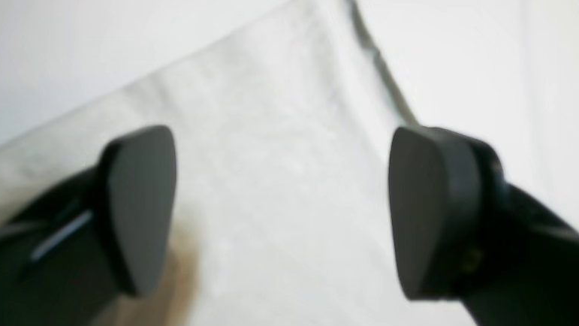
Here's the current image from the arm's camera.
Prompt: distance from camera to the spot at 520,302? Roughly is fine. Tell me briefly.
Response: 3 in.

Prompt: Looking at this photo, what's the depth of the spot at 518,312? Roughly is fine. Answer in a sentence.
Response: I'd say 3 in.

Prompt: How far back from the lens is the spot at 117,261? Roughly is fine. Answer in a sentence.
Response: It's 3 in away.

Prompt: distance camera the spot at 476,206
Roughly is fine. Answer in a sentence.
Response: The spot at 476,206 sits about 3 in away.

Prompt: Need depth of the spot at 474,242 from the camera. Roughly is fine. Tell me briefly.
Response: Close to 3 in.

